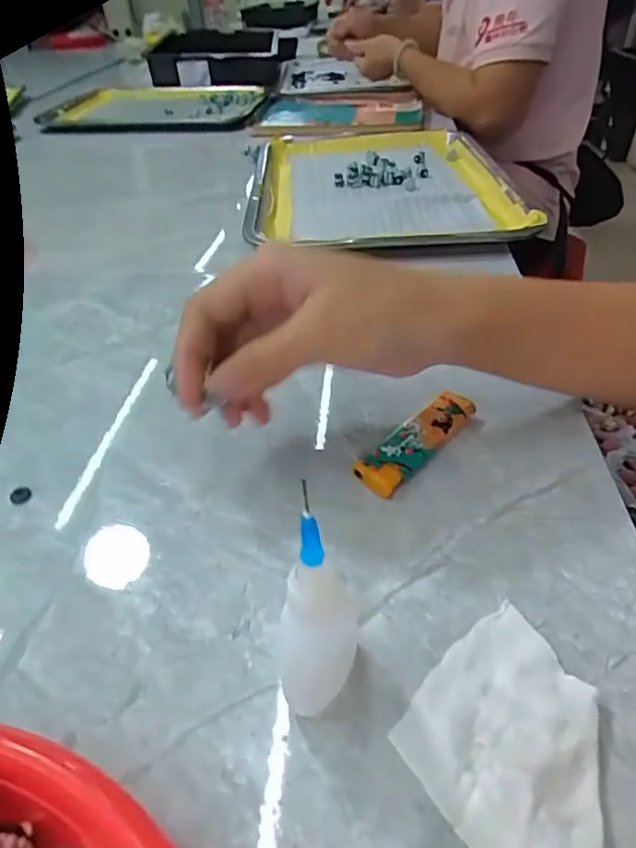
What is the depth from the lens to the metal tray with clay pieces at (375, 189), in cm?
55.4
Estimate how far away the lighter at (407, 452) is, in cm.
26.7
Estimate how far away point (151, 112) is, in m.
0.822
